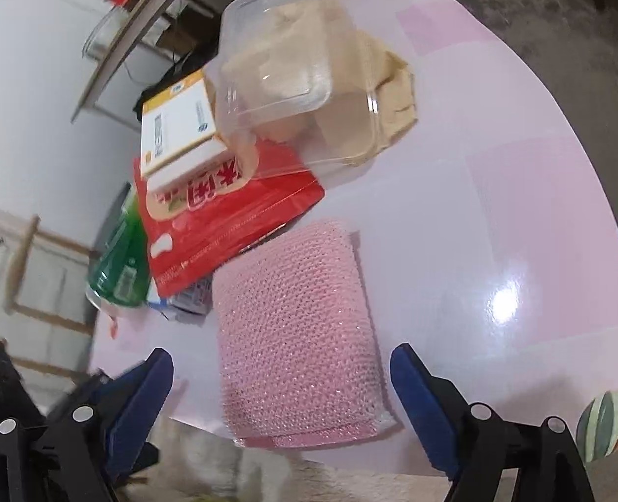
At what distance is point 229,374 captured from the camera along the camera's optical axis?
0.15m

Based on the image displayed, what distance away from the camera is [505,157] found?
126 mm

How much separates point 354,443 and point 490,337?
0.08 m

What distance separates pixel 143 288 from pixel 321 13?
11.46 inches

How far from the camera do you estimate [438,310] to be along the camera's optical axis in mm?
124

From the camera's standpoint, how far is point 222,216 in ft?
0.67

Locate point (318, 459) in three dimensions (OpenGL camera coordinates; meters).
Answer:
(0.007, -0.104, -0.126)

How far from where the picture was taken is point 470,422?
6.3cm

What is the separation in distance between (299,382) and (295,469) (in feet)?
0.25

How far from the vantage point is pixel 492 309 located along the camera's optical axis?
0.358ft

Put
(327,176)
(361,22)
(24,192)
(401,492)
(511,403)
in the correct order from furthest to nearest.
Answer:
(24,192)
(361,22)
(327,176)
(401,492)
(511,403)

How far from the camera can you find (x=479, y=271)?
11.9 cm

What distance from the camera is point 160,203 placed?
0.22m

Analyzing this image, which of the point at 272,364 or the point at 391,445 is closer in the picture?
the point at 391,445

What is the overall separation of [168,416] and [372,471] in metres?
0.18

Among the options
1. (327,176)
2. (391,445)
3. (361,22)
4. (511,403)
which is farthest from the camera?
(361,22)

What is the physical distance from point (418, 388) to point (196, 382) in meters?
0.18

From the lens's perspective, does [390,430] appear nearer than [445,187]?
Yes

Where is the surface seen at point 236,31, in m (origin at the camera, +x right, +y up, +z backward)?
(-0.046, 0.157, -0.169)

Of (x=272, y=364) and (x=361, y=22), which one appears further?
(x=361, y=22)

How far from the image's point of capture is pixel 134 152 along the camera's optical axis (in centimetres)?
154.0

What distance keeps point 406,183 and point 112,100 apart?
1.51 metres

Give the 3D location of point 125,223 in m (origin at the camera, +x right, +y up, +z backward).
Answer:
(-0.181, 0.031, -0.261)
